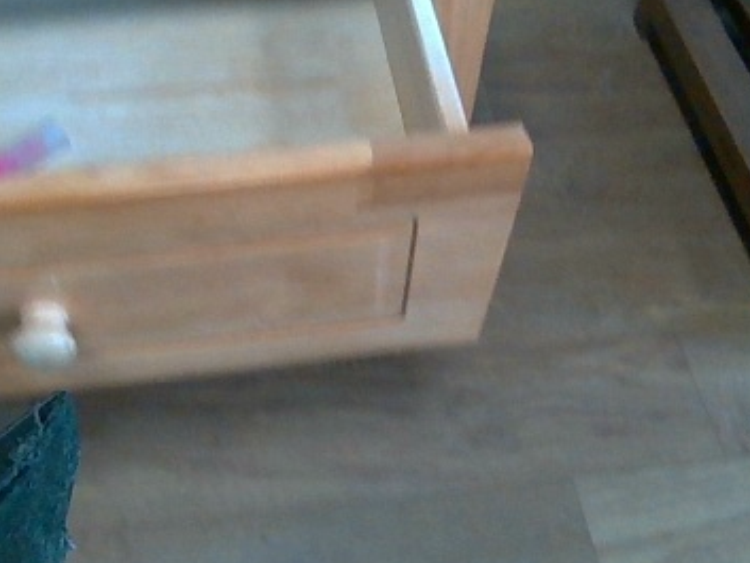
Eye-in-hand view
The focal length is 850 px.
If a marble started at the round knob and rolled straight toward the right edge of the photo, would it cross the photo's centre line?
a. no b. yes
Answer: b
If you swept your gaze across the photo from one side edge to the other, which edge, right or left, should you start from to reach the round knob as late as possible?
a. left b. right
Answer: b
